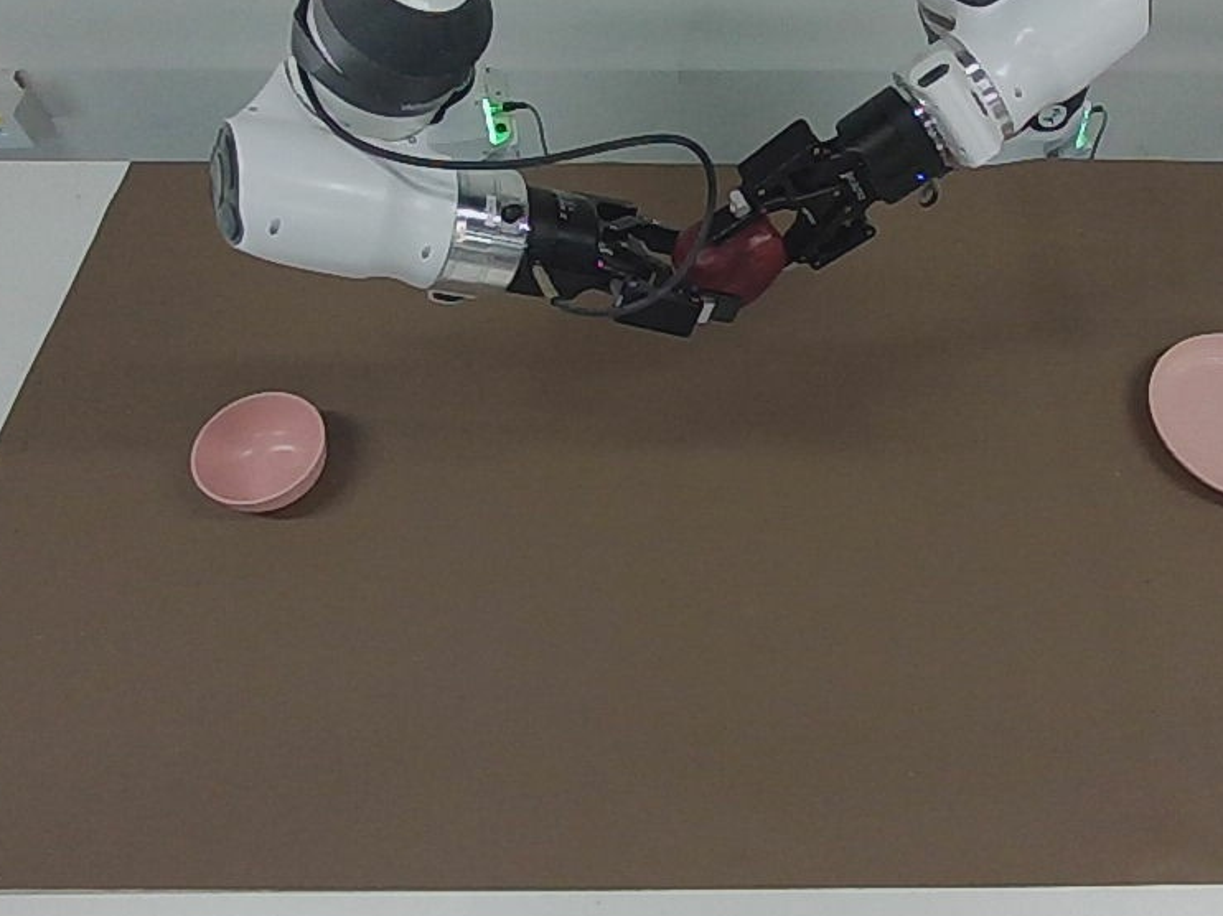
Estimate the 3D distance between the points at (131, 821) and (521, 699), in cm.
31.3
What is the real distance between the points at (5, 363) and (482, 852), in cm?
72.3
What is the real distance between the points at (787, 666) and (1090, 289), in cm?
55.2
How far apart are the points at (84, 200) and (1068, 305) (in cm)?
114.3
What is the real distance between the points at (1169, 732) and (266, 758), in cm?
74.9
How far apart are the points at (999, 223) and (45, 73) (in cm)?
176.3
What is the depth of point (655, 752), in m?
0.837
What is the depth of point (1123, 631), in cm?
89.9
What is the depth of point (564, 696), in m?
0.860
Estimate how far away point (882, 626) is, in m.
0.900
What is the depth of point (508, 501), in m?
0.969
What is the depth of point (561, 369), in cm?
106.0
